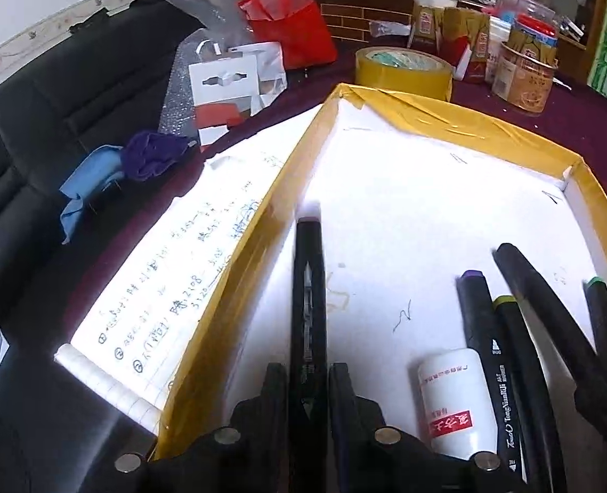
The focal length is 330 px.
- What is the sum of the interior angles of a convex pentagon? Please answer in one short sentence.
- The interior angles of a convex pentagon sum to 540 degrees.
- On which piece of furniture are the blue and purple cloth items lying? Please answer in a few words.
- On the black seat
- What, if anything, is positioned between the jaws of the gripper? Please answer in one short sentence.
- A black marker is positioned between the jaws of the gripper.
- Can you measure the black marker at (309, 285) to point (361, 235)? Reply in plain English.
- The distance is about 5.3 centimetres.
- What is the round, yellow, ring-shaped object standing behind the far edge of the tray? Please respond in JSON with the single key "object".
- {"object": "roll of tape"}
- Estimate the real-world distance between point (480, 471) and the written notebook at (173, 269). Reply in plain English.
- Best guess: 16.7 centimetres.
